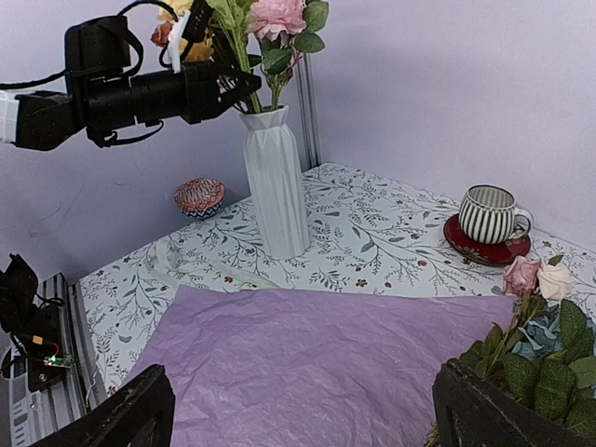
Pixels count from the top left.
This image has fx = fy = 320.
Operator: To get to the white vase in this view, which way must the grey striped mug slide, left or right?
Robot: Left
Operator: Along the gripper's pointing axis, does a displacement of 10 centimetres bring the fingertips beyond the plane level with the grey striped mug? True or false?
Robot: False
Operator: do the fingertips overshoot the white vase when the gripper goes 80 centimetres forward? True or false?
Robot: True
